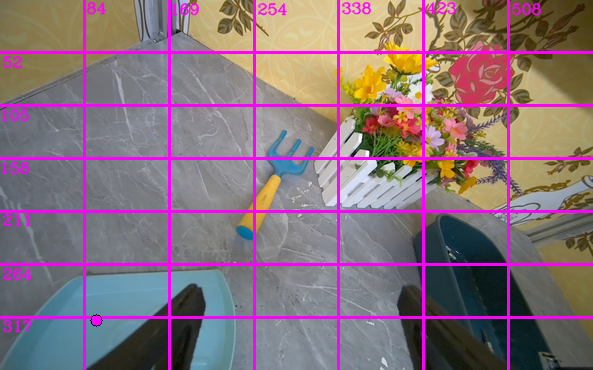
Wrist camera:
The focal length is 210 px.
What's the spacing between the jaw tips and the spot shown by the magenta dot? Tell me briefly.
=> Around 19.2cm to the spot shown by the magenta dot.
